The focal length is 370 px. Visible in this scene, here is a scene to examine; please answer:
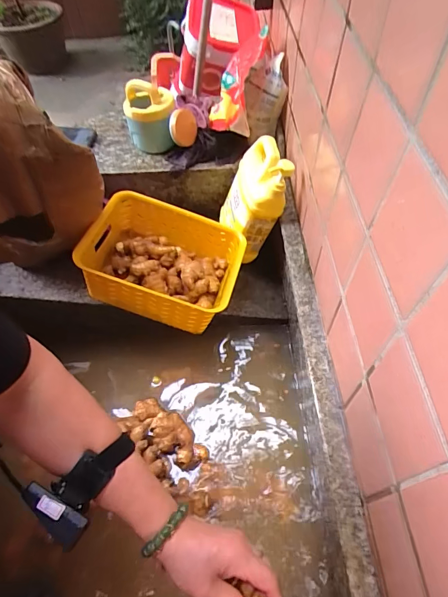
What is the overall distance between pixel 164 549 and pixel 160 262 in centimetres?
45.7

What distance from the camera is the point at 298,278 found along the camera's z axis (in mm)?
604

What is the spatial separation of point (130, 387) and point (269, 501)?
0.328 metres

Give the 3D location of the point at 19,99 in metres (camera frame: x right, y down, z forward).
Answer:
(-0.240, -0.234, 0.438)

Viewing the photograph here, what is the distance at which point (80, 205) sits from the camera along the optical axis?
1.825 ft

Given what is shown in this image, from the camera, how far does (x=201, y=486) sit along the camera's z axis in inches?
22.95

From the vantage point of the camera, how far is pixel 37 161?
46.0 centimetres

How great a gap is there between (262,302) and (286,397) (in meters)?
0.192

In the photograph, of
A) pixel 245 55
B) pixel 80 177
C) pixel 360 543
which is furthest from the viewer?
pixel 245 55

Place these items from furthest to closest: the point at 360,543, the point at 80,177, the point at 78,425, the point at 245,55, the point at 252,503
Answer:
the point at 245,55, the point at 252,503, the point at 80,177, the point at 360,543, the point at 78,425

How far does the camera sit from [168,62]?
119.1 centimetres

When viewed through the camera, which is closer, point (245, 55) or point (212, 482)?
point (212, 482)

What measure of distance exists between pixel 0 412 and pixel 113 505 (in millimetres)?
138

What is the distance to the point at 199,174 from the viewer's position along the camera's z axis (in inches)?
30.18

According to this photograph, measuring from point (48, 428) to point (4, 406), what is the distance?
0.044m

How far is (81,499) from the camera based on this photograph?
1.202 ft

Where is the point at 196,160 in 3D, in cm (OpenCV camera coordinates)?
(-5.6, -28.3, 76.4)

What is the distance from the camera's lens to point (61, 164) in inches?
18.06

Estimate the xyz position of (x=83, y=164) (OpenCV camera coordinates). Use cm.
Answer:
(-17.9, -17.0, 47.5)

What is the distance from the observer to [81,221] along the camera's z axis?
0.600 meters

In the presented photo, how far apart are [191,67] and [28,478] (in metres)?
1.036

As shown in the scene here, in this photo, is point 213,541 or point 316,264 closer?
point 213,541

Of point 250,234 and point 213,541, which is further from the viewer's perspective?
point 250,234
